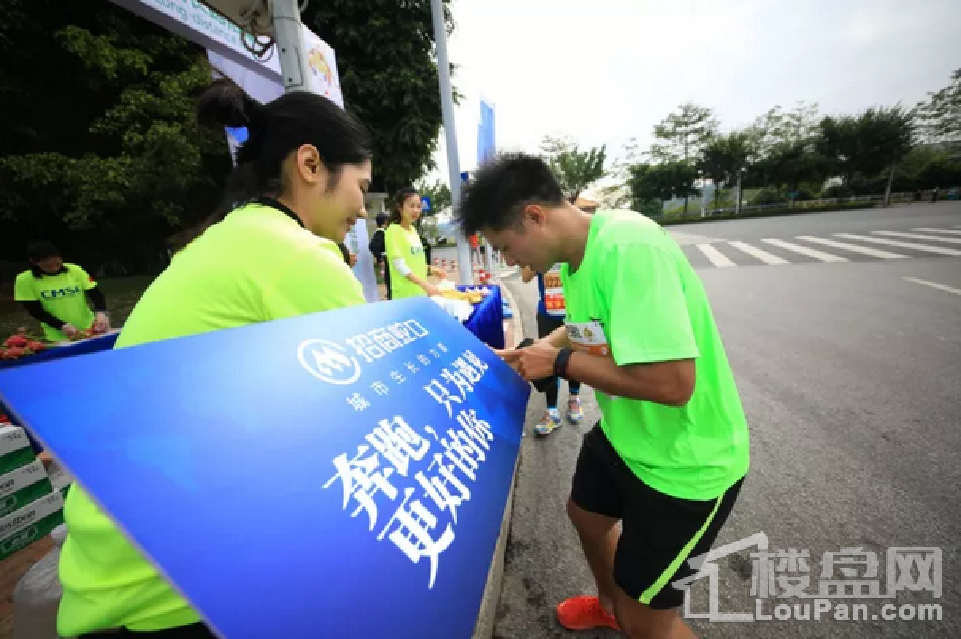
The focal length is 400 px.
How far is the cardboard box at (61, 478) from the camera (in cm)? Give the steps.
Edges: (47, 469), (70, 486)
True size ~ 17.6 cm
Size in pixels = sqrt((70 - 47)**2 + (486 - 469)**2) = 29 px
Distance = focal length * true size / size in pixels = 400 * 17.6 / 29 = 242.8 cm
